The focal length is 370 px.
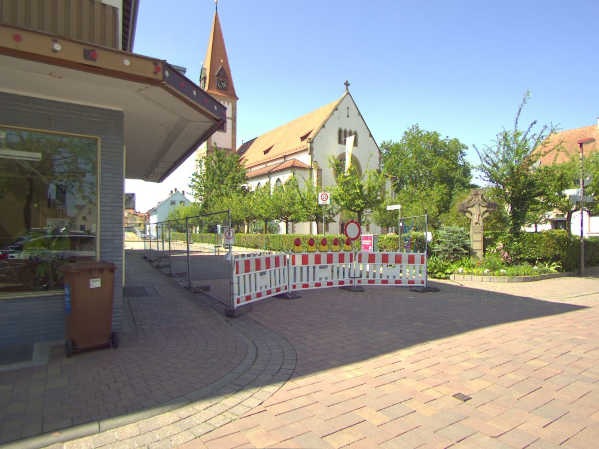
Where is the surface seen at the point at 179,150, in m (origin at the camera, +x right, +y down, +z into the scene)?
(-2.66, -1.57, 7.99)

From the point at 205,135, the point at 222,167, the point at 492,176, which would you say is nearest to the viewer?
the point at 205,135

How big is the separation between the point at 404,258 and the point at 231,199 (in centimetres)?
2901

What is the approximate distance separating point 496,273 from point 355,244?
5.87 m

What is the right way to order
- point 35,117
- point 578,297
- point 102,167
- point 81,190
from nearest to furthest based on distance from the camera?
point 35,117
point 102,167
point 578,297
point 81,190

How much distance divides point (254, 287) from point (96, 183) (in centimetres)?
388

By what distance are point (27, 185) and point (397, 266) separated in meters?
15.1

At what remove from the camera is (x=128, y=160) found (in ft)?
30.5

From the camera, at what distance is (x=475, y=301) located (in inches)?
333

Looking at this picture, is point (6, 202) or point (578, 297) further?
point (6, 202)

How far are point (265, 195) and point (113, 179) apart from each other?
776 inches

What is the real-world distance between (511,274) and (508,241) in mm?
2561

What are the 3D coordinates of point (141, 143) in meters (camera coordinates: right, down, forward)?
(-3.28, -1.61, 7.46)

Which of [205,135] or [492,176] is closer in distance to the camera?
[205,135]

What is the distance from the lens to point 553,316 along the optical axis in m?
6.85

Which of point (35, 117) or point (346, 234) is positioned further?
point (346, 234)

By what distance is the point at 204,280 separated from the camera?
11.8 meters

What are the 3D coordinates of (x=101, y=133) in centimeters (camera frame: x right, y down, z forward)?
(-278, -123, 502)

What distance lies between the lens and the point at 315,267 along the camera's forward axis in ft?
53.3

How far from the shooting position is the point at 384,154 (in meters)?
71.9

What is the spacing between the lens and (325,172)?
153ft

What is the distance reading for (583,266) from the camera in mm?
14723

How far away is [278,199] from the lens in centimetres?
2146
